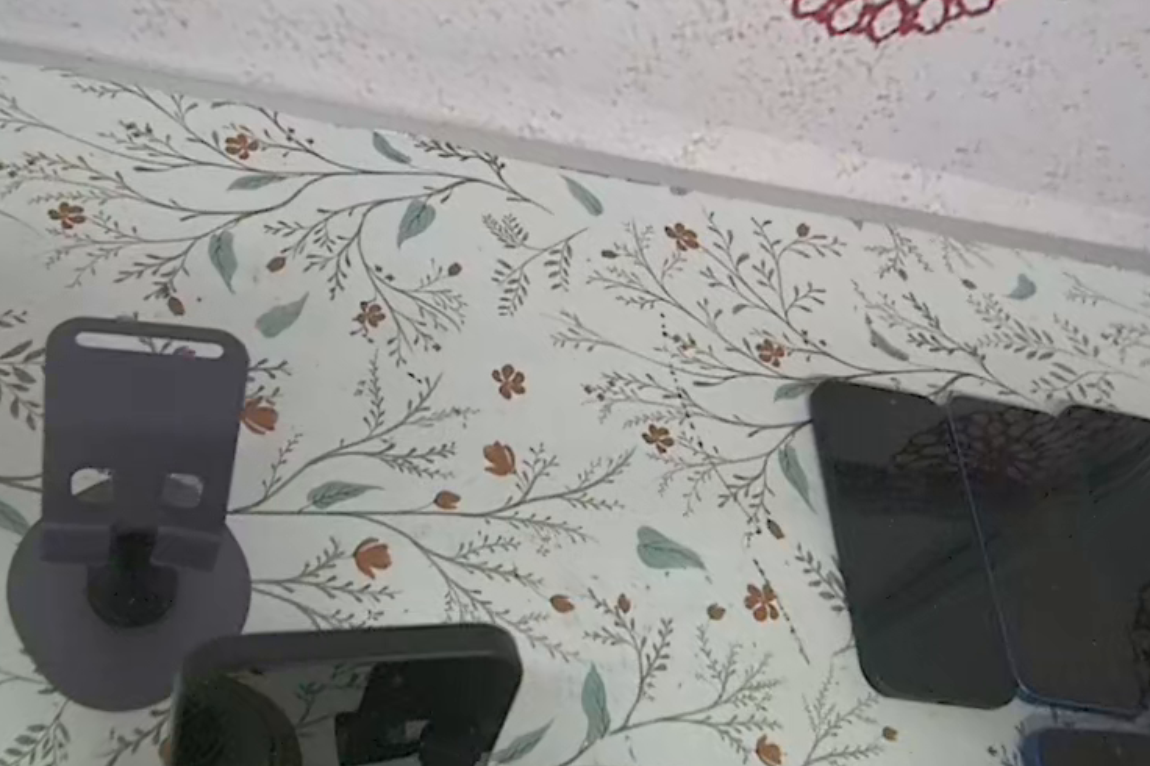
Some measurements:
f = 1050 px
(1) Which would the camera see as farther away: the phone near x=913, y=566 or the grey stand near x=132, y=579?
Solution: The phone is farther.
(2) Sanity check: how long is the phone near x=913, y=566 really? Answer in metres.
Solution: Roughly 0.141 metres at its longest.
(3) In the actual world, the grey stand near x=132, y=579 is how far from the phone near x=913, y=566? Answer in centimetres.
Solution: Best guess: 33.2 centimetres.
